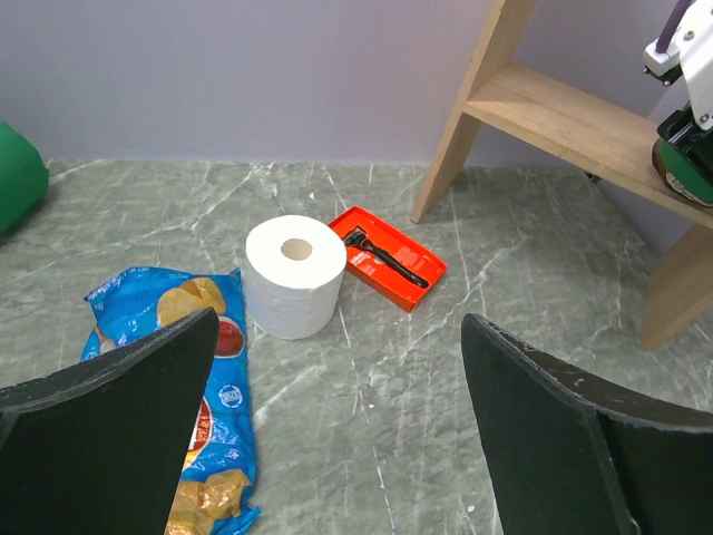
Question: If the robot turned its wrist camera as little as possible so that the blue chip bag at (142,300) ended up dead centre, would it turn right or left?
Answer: left

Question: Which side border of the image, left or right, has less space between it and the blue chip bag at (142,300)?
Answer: left

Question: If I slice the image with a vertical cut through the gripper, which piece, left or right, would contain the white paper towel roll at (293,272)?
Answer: left

